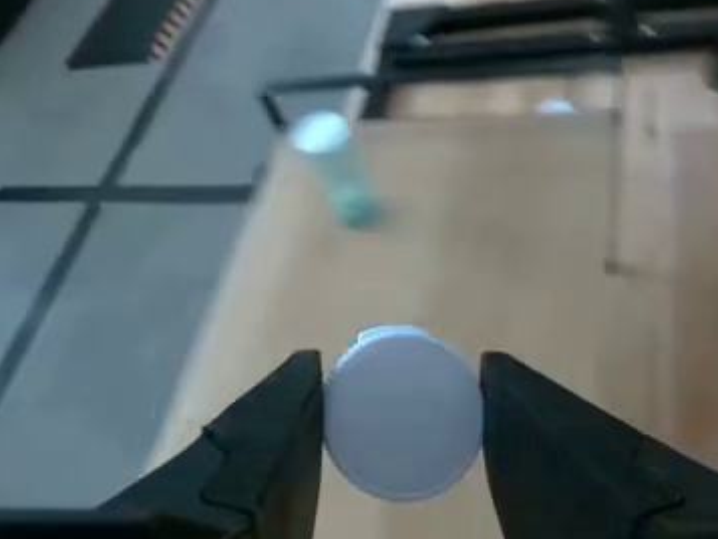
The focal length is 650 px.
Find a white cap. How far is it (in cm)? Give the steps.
Position in the image: (403, 397)
Edge pixels: (404, 326), (404, 499)
Size in pixels = 499 - 326 = 173 px
Physical size: about 2.8 cm
Depth = focal length * physical size / size in pixels = 650 * 2.8 / 173 = 10.5 cm
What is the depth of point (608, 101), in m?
0.539
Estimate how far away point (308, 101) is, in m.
2.025
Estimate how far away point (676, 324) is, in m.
0.419
